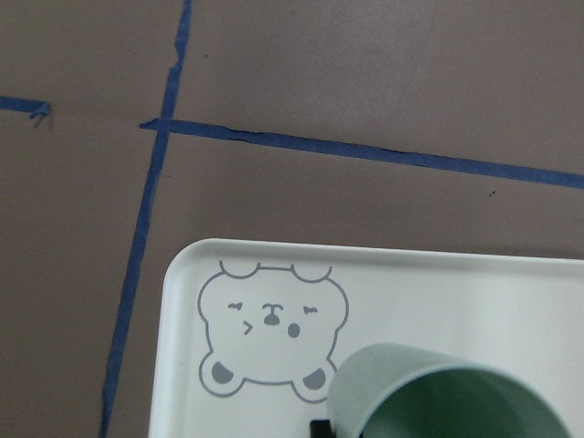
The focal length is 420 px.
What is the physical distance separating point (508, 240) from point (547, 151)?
7.2cm

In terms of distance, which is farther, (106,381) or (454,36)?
(454,36)

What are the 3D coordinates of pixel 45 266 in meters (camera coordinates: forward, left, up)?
(0.300, 0.177, -0.035)

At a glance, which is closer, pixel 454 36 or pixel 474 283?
pixel 474 283

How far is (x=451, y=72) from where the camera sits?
0.313 m

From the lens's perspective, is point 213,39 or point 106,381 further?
point 213,39

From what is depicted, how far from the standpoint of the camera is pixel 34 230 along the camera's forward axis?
0.304 metres

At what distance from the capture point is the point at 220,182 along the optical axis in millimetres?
306

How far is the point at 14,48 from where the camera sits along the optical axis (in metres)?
0.322

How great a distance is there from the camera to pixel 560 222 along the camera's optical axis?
297 millimetres

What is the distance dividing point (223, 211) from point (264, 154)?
0.167ft

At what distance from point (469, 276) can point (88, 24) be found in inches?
13.35

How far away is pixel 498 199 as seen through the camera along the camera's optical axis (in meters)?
0.300

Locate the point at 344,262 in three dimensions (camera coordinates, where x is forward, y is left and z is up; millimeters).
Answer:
(294, -36, -31)

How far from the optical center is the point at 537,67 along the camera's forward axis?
0.312m

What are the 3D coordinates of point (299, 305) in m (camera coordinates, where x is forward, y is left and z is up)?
(0.291, -0.005, -0.061)

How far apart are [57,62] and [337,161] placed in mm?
226

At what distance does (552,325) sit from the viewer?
286mm

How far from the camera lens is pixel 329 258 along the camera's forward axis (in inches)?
11.59

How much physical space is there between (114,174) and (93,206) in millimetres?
27

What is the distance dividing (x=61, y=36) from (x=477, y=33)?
0.317 m
